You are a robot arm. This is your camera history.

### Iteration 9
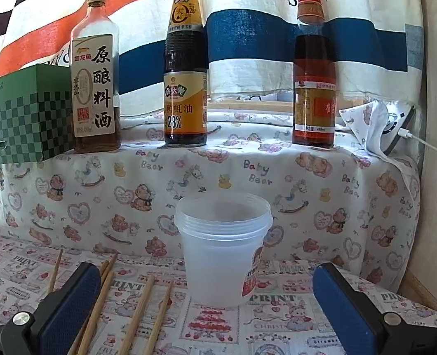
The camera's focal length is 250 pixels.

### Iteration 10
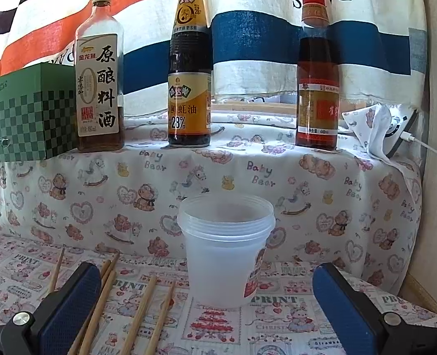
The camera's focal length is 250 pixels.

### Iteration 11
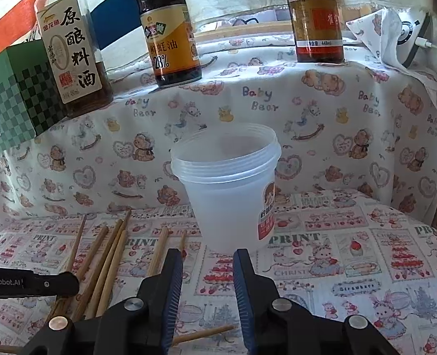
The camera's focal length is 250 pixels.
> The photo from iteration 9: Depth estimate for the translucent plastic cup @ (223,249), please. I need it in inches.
Its depth is about 8.5 inches.
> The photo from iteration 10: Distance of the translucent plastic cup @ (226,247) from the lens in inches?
Roughly 8.5 inches.
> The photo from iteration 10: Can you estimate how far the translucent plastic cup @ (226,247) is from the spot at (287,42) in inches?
Roughly 11.1 inches in a straight line.
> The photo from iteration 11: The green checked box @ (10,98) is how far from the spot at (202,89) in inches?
~10.0 inches
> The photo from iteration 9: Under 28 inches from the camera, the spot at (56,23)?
yes
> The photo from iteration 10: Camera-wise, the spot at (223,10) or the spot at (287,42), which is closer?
Going with the spot at (223,10).
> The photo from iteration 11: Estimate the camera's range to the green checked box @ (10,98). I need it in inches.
About 9.3 inches.
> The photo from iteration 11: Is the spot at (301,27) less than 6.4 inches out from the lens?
no
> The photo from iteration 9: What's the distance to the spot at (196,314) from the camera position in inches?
The spot at (196,314) sits about 9.0 inches away.
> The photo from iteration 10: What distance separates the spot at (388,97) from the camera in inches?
The camera is 11.8 inches from the spot at (388,97).
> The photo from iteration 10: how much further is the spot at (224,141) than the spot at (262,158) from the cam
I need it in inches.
The gap is 3.0 inches.
